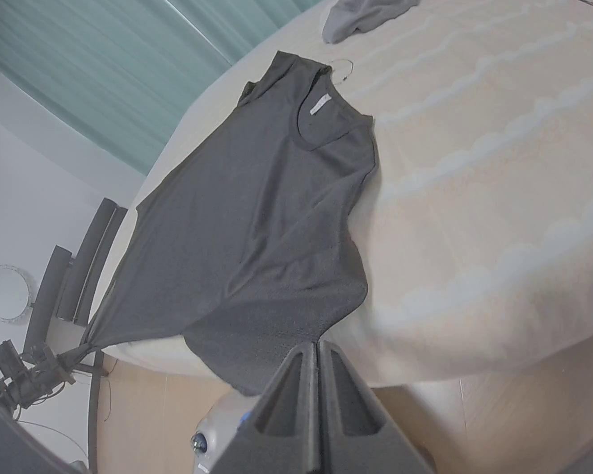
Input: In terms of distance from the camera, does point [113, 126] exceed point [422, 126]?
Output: yep
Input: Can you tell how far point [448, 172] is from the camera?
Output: 12.7cm
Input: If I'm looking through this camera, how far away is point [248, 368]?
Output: 15.0cm
